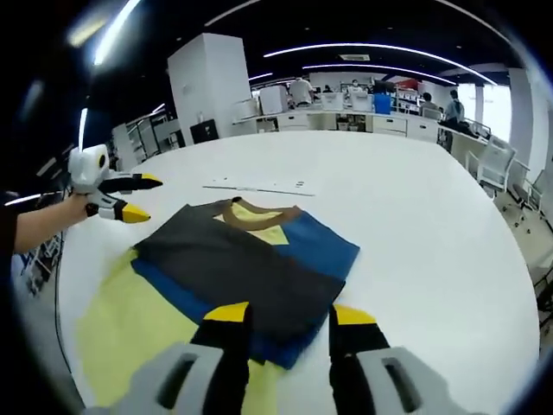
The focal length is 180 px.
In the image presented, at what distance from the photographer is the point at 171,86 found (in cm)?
208.0

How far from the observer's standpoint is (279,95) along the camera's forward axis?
190.8cm

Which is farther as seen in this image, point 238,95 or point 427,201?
point 238,95

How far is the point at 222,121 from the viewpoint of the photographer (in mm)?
2360

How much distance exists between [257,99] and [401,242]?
2709mm

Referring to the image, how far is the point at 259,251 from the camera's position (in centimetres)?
21.9

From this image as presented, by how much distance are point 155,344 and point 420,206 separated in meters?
0.427

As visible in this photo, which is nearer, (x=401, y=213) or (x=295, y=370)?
(x=295, y=370)

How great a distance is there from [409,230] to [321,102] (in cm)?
213.0

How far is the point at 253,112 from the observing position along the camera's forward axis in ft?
7.195

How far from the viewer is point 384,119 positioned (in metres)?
1.557

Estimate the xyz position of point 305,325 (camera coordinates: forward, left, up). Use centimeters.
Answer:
(13.1, -1.5, -8.5)

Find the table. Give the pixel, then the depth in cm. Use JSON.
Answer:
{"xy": [415, 225], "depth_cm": 22.0}

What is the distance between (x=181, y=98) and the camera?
2.219 m

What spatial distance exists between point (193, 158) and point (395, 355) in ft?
3.035

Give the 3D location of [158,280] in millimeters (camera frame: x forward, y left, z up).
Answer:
(196, 176, -82)

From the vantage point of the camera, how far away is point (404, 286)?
15.3cm

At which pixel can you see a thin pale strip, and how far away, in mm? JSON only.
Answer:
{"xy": [251, 188], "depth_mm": 373}

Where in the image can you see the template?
[143,324]

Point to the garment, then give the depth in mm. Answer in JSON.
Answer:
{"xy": [251, 264], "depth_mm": 204}

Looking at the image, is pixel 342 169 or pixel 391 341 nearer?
pixel 391 341
